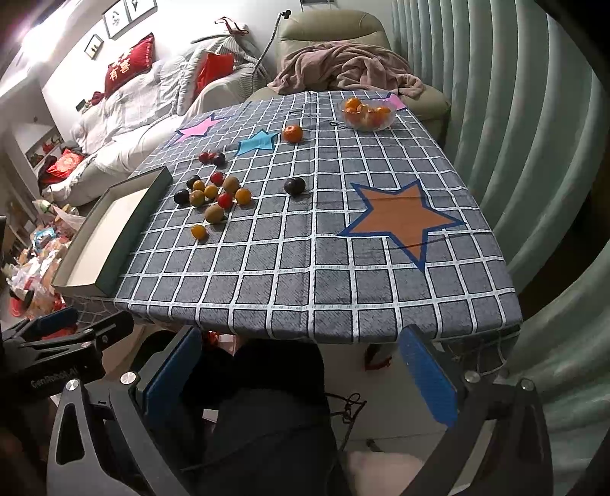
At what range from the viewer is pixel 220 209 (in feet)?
0.972

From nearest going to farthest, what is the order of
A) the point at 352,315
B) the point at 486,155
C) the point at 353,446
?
1. the point at 352,315
2. the point at 353,446
3. the point at 486,155

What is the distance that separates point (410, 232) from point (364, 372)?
22.67 inches

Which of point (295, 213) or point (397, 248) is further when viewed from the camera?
point (295, 213)

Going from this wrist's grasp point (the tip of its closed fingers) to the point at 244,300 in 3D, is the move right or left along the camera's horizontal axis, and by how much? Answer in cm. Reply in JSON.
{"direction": "left", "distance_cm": 5.5}

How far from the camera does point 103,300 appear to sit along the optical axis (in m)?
0.255

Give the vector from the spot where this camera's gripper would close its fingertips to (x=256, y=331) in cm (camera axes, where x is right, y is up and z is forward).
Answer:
(-4.1, -2.8, 7.7)

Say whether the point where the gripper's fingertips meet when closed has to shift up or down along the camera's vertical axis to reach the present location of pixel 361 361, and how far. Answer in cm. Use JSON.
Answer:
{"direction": "down", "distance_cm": 28.5}

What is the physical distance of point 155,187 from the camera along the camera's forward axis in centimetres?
36.7

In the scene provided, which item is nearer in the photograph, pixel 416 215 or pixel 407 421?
pixel 416 215

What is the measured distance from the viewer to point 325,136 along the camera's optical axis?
414 mm

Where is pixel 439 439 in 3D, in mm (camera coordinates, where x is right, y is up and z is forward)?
(441, -561, 476)

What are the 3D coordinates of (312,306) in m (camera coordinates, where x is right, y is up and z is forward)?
(0.012, -0.041, 0.209)

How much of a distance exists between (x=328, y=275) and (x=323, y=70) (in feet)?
3.546

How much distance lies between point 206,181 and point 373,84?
894mm

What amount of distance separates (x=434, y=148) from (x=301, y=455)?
49.7 cm

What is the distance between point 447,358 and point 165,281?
291 millimetres

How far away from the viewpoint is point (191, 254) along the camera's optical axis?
0.277 meters

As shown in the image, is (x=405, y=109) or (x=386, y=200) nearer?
(x=386, y=200)

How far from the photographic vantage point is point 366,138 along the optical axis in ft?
1.279

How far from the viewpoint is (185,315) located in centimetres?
22.3

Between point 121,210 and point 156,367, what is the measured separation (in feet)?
1.594

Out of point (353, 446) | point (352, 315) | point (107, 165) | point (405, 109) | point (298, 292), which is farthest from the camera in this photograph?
point (107, 165)

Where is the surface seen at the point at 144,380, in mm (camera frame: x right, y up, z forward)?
(-55, -42, 62)

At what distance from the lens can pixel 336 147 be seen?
37.7cm

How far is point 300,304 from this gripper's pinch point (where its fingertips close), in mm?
85

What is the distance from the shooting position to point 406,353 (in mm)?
97
